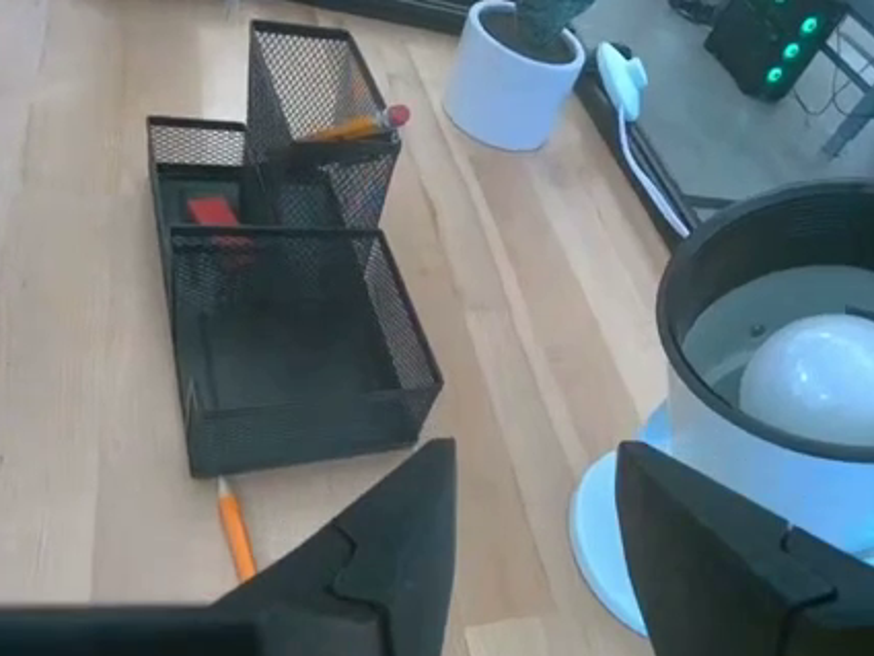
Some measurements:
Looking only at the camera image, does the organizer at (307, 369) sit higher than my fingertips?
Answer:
yes
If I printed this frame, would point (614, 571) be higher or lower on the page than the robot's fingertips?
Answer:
lower
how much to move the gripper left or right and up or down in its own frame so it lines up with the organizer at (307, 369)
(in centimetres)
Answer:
9.8 centimetres to the left; 6.2 centimetres down
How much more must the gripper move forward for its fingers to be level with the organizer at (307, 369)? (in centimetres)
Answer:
21.9 centimetres
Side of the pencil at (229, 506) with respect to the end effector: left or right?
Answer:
left
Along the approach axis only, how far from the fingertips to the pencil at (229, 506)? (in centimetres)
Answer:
14.6 centimetres
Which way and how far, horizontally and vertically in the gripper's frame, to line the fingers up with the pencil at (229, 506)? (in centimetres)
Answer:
11.6 centimetres to the left; 9.6 centimetres down
